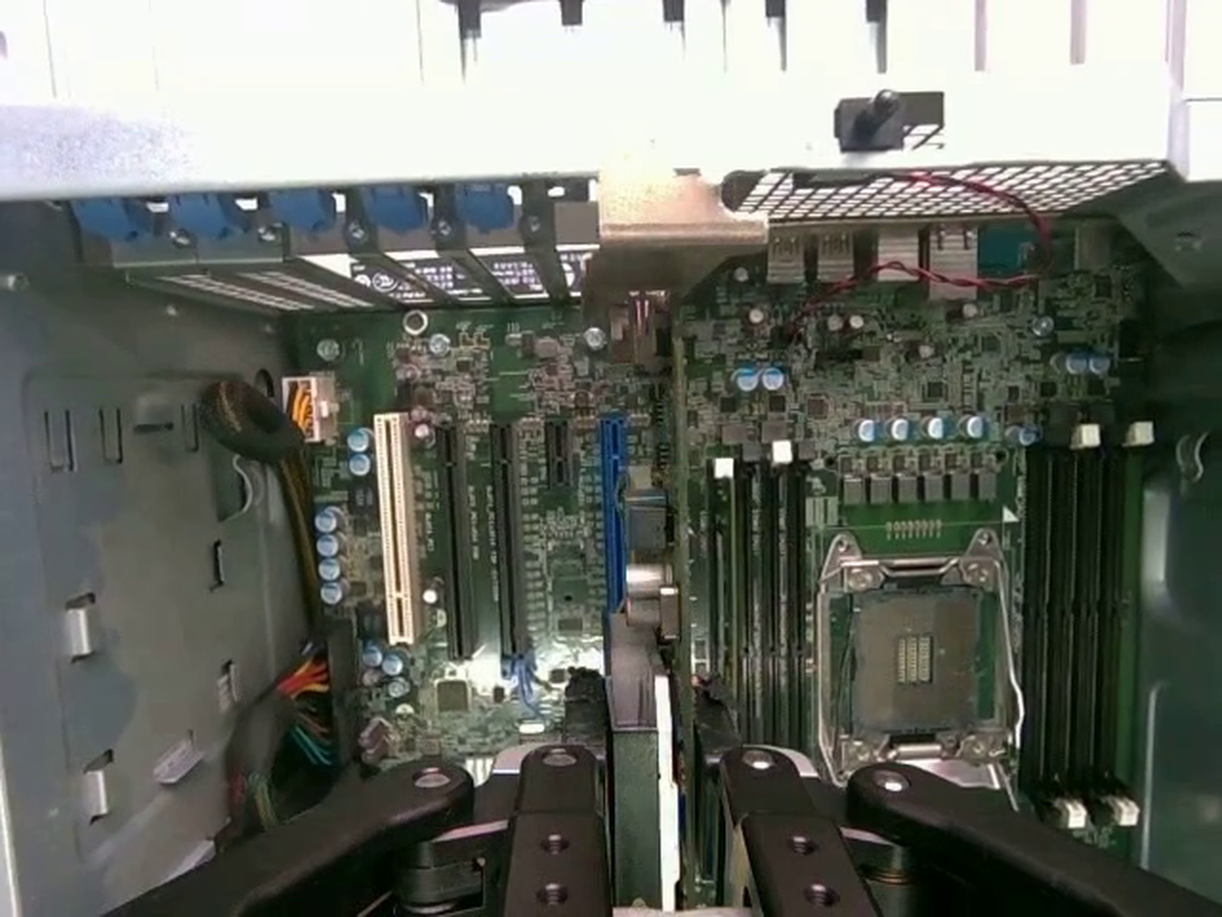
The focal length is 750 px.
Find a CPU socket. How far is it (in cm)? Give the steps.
Pixel: (919, 679)
Opposite edges: (820, 663), (1013, 659)
Size in the image = sqrt((1013 - 820)^2 + (663 - 659)^2) = 193 px
Actual size ≈ 7.7 cm
Distance = focal length * actual size / size in the image = 750 * 7.7 / 193 = 29.9 cm
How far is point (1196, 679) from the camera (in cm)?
27.1
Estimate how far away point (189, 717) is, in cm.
21.2
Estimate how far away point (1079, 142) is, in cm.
13.3
